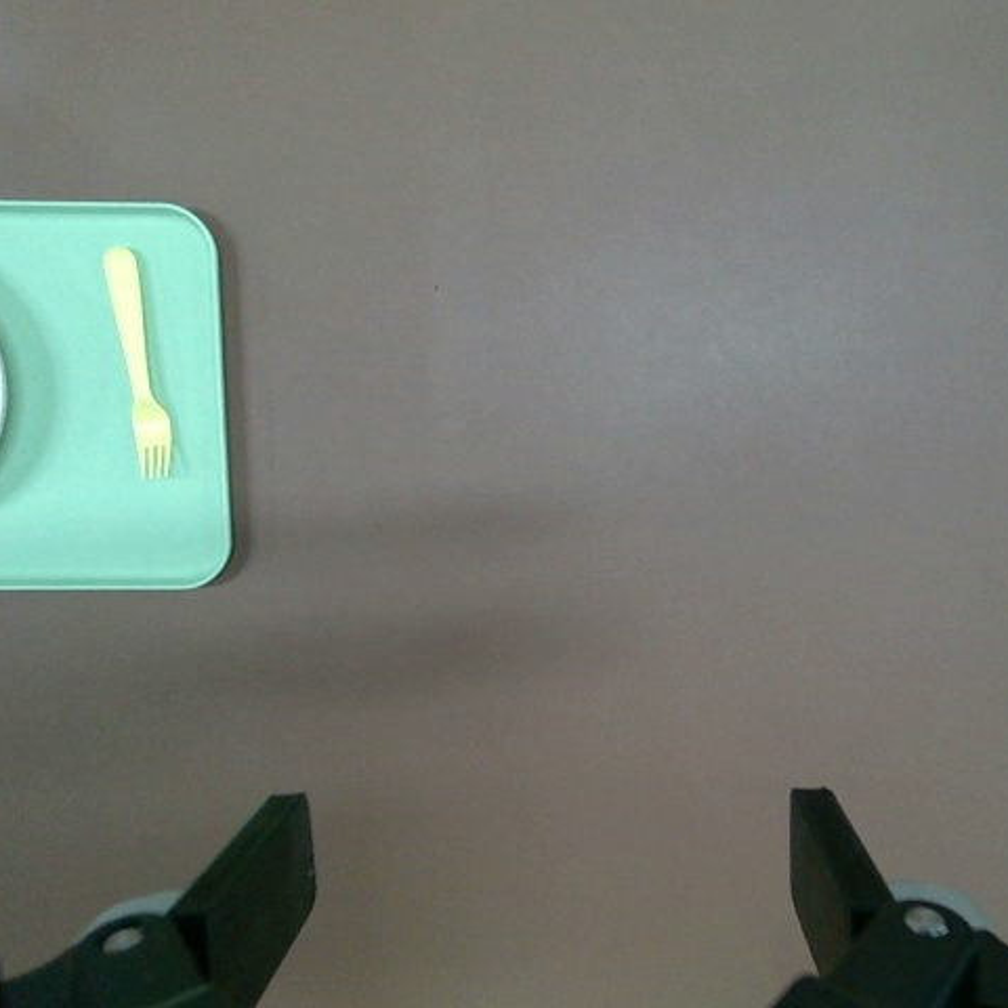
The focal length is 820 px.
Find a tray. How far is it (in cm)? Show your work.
Pixel: (61, 513)
Edge pixels: (79, 204), (79, 586)
Span in the image = 586 - 204 = 382 px
Actual span ≈ 26.7 cm
Depth = focal length * actual span / span in the image = 820 * 26.7 / 382 = 57.3 cm
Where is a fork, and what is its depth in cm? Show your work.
Pixel: (122, 267)
Edge pixels: (120, 246), (161, 478)
Span in the image = sqrt((161 - 120)^2 + (478 - 246)^2) = 236 px
Actual span ≈ 16.0 cm
Depth = focal length * actual span / span in the image = 820 * 16.0 / 236 = 55.6 cm
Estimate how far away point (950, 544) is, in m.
0.597
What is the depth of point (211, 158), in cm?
55.0
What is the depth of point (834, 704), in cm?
60.9
